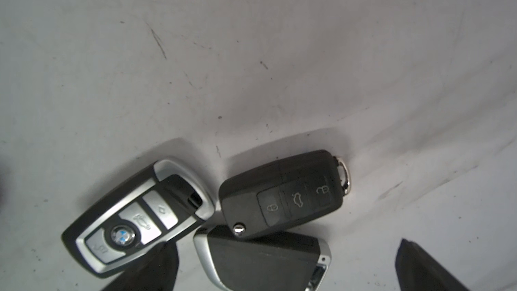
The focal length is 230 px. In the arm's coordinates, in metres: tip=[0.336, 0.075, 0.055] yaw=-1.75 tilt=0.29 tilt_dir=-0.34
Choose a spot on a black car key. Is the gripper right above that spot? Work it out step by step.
Black car key: at (292, 190)
Spot straight below the gripper: (286, 219)
Gap right in the image ≈ 0.002 m
Gap up in the image ≈ 0.015 m
Image right, in the arm's axes = (cos(yaw), sin(yaw)) = (cos(-1.75), sin(-1.75)) = (-0.178, -0.984)
Image up, in the arm's axes = (-sin(yaw), cos(yaw)) = (0.984, -0.178)
Move = gap right × image right + gap up × image up = 0.002 × (-0.178, -0.984) + 0.015 × (0.984, -0.178) = (0.014, -0.005) m
Goal = tip + move = (0.336, 0.075) + (0.014, -0.005) = (0.350, 0.070) m
Length of the move = √(0.014² + (-0.005)²) = 0.015 m
Lined up (within 0.02 m)? 0.015 < 0.02, so yes
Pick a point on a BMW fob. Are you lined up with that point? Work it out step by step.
BMW fob: at (271, 270)
Spot straight below the gripper: (286, 219)
Gap right in the image ≈ -0.009 m
Gap up in the image ≈ -0.031 m
Image right, in the arm's axes = (cos(yaw), sin(yaw)) = (cos(-1.75), sin(-1.75)) = (-0.178, -0.984)
Image up, in the arm's axes = (-sin(yaw), cos(yaw)) = (0.984, -0.178)
Move = gap right × image right + gap up × image up = -0.009 × (-0.178, -0.984) + (-0.031) × (0.984, -0.178) = (-0.029, 0.014) m
Goal = tip + move = (0.336, 0.075) + (-0.029, 0.014) = (0.307, 0.089) m
Length of the move = √((-0.029)² + 0.014²) = 0.032 m
Lined up (within 0.02 m)? 0.032 ≥ 0.02, so no
